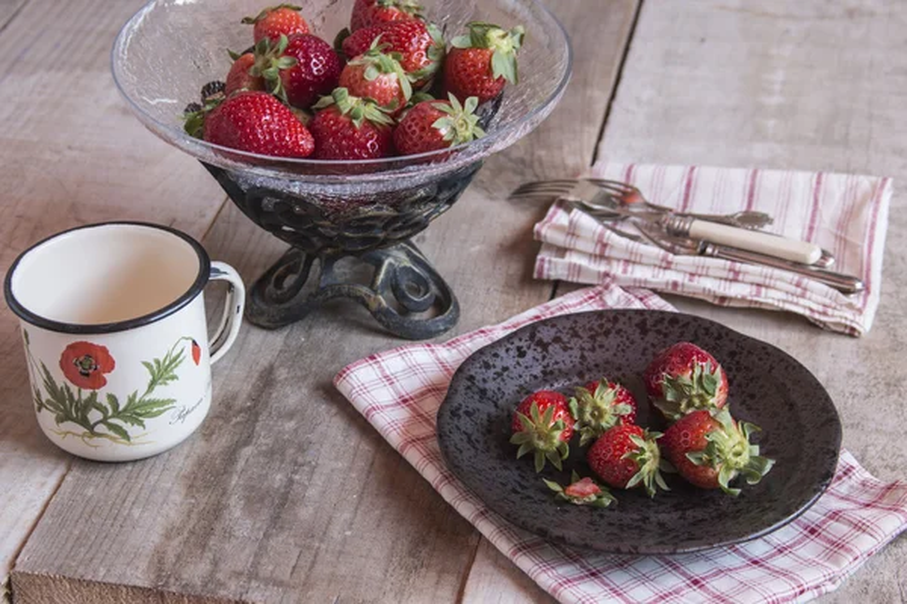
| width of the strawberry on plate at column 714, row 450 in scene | 4.0 cm. |
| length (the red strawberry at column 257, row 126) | 5.6 cm. |
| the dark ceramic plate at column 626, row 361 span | 21.1 cm. |
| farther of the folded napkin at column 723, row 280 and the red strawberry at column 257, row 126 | The folded napkin. |
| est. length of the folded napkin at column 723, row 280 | 21.6 cm. |
